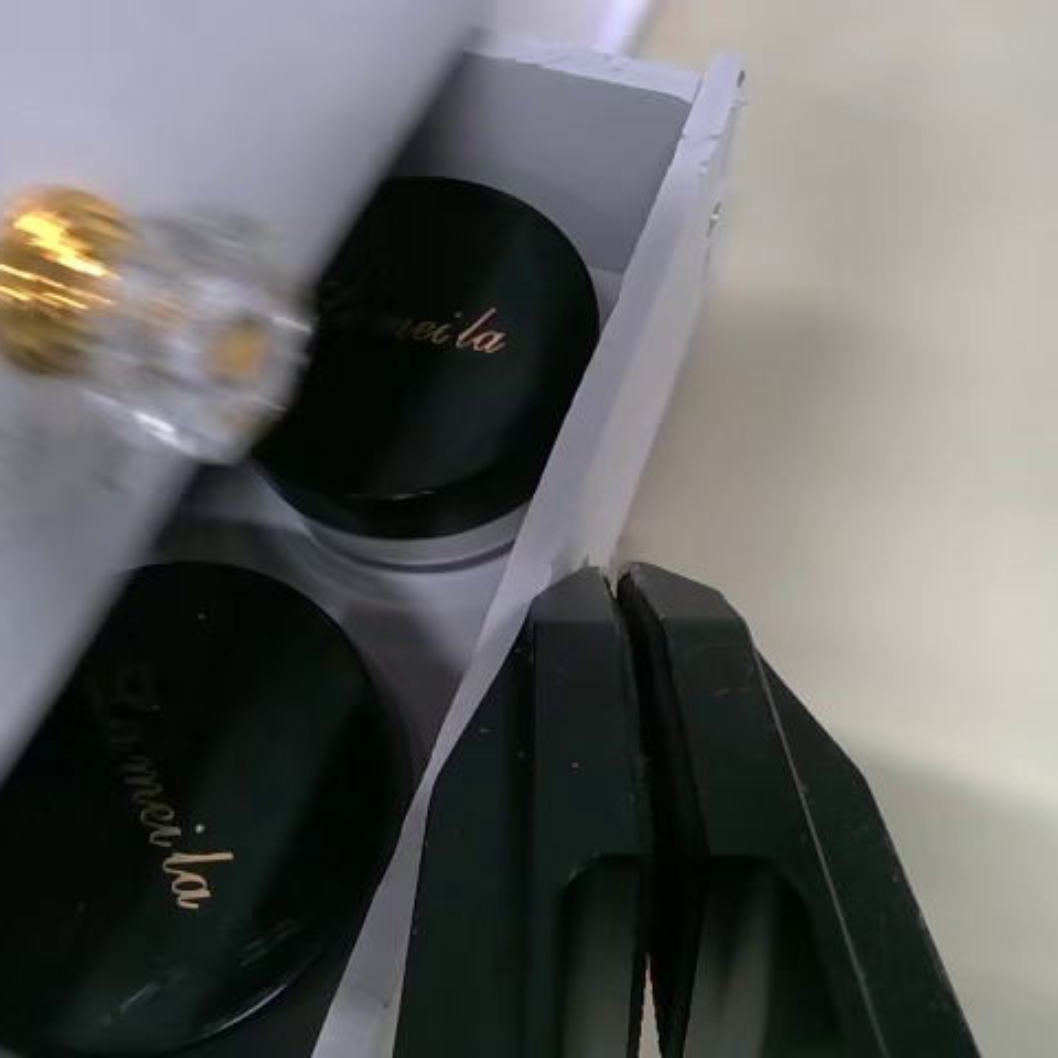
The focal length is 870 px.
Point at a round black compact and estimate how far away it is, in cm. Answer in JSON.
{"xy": [452, 347], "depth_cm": 11.5}
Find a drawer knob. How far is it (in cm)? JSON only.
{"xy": [164, 314], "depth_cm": 6.4}
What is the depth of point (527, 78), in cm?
11.5
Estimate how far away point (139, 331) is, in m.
0.064
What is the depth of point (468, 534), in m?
0.118
